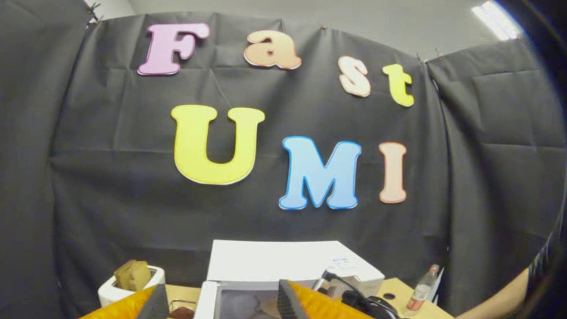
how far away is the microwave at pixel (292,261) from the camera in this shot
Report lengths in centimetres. Roughly 54.9 centimetres from the viewpoint.
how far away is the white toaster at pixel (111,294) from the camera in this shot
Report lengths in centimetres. Roughly 34.0 centimetres from the viewpoint.
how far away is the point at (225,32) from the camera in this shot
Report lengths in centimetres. Roughly 93.4 centimetres from the viewpoint.
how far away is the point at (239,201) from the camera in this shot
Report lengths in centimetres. Roughly 83.9 centimetres from the viewpoint.
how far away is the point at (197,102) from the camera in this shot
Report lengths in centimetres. Roughly 84.5 centimetres from the viewpoint.
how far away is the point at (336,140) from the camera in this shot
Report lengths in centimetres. Roughly 99.9 centimetres from the viewpoint.
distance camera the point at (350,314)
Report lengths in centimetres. It's 9.1 centimetres away.
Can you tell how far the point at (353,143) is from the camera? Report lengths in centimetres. Around 101.3 centimetres.
